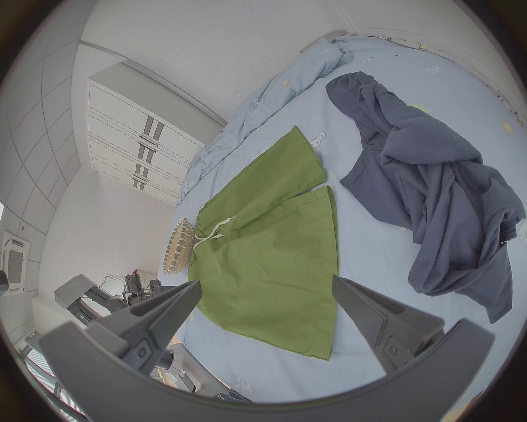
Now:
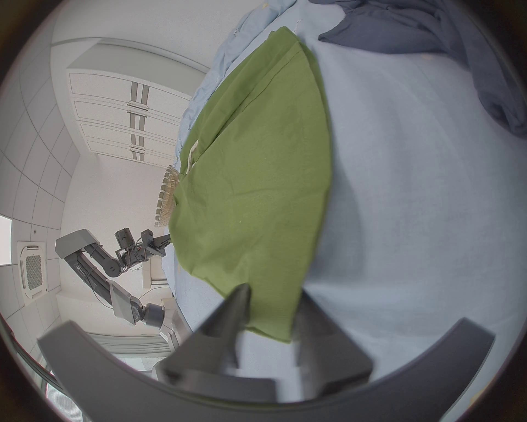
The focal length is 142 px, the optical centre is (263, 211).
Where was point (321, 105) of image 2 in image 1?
[336, 249]
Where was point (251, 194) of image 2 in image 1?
[288, 288]
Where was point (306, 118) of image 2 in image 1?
[326, 254]
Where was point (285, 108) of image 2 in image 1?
[313, 239]
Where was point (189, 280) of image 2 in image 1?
[211, 331]
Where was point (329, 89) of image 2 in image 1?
[341, 237]
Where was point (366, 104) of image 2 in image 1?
[358, 257]
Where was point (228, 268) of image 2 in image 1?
[272, 331]
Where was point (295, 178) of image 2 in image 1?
[318, 289]
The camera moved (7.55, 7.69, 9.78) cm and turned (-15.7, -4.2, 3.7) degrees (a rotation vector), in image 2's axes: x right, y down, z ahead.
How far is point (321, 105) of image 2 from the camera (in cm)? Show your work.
Match in image 1: (336, 249)
Lens distortion: too large to triangulate
Depth by eye ≈ 8.8 cm
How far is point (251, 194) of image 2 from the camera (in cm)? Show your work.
Match in image 1: (288, 288)
Lens distortion: too large to triangulate
Depth by eye ≈ 13.7 cm
